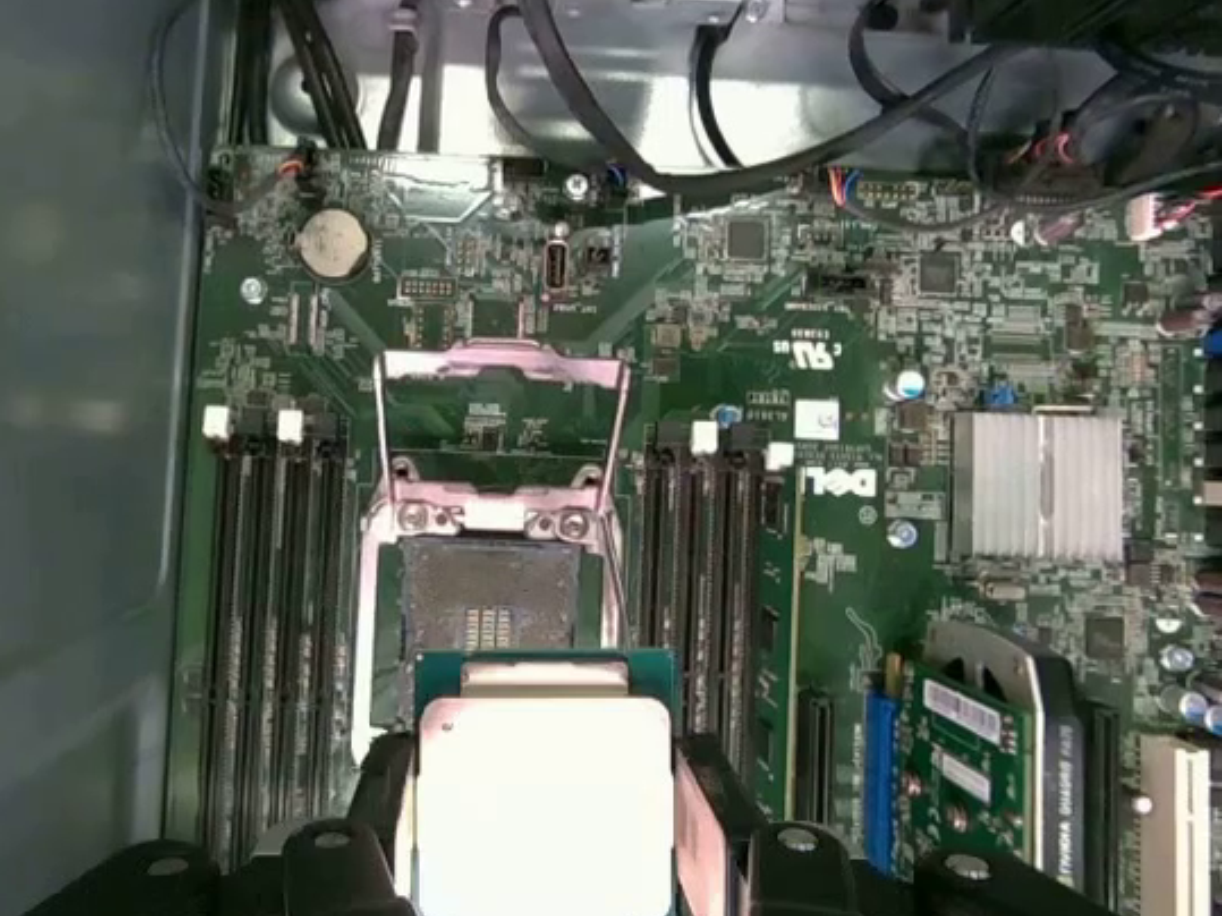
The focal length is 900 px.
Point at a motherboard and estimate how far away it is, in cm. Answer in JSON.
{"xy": [871, 470], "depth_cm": 26.6}
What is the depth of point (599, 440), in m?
0.266
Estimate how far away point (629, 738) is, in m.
0.149
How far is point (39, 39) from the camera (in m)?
0.174
